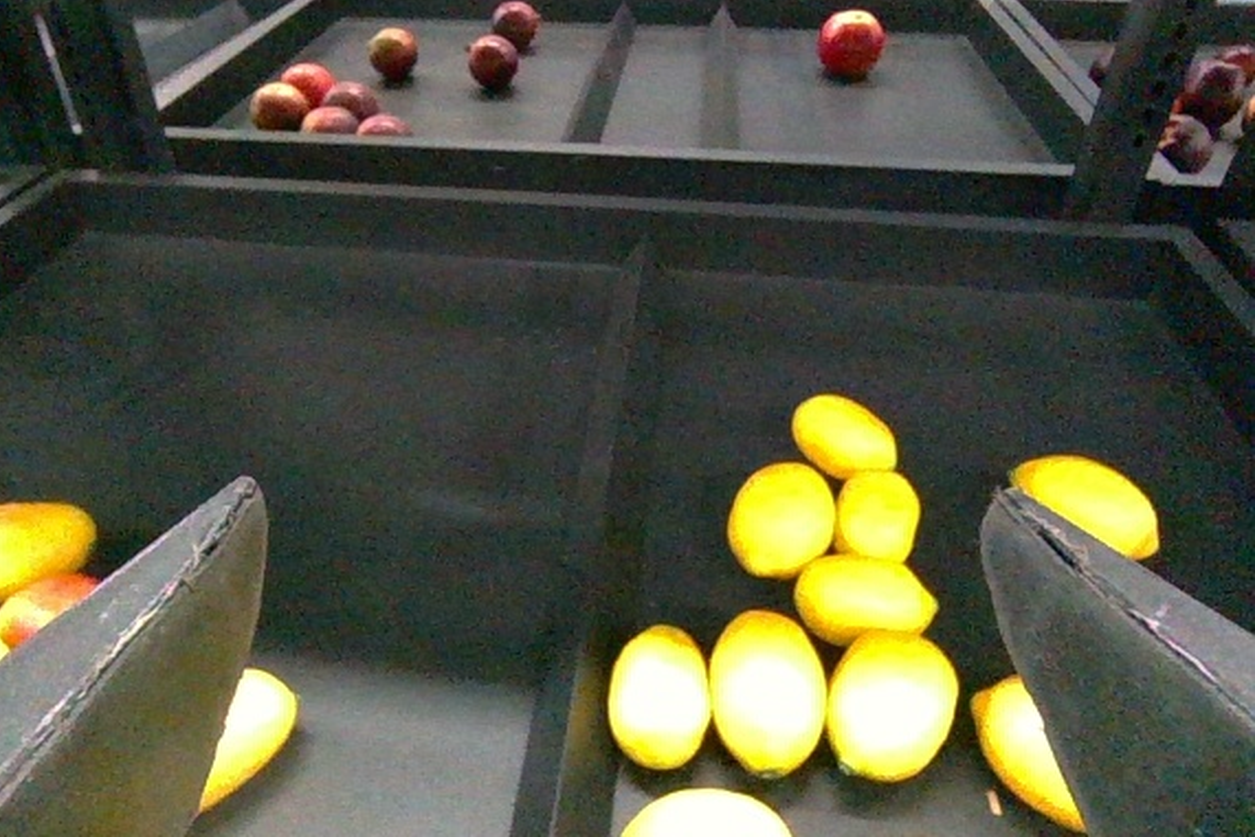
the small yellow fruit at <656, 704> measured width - 5.6 cm
